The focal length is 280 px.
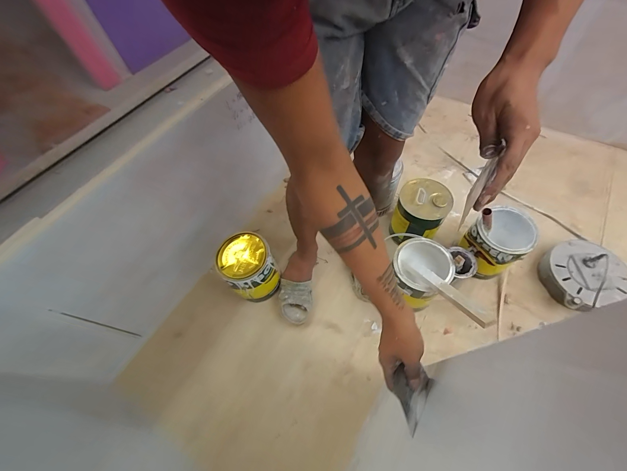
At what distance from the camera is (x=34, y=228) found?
1.745ft

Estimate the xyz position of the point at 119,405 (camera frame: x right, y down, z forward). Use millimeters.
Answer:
(-539, 471, 766)

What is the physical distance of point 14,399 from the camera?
1.970 ft

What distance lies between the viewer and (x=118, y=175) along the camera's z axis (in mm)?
599

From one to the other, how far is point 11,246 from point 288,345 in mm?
685

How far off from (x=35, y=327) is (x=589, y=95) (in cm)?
183.9

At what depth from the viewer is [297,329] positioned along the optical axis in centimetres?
89.9

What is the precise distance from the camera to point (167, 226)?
2.537 feet

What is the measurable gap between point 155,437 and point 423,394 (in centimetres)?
71.9

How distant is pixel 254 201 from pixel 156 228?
1.316 feet

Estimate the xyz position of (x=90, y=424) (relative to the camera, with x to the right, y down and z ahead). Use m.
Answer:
(-0.580, 0.491, 0.717)

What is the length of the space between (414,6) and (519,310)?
914 mm

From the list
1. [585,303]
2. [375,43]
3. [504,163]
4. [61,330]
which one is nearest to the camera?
[504,163]

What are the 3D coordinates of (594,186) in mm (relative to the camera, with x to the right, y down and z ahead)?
(1138, -200, 1117)

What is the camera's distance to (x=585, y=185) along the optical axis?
1128 millimetres

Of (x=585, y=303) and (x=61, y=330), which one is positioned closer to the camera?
(x=61, y=330)

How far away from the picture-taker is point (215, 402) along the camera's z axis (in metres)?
0.794

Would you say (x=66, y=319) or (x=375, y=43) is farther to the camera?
(x=66, y=319)

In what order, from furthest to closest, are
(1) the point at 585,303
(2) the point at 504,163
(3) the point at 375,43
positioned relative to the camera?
(1) the point at 585,303 → (3) the point at 375,43 → (2) the point at 504,163

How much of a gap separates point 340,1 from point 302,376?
86.1cm

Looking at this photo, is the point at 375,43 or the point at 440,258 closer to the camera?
the point at 375,43

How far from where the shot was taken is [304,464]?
0.700 m

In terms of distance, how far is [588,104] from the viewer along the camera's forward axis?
104.2 centimetres
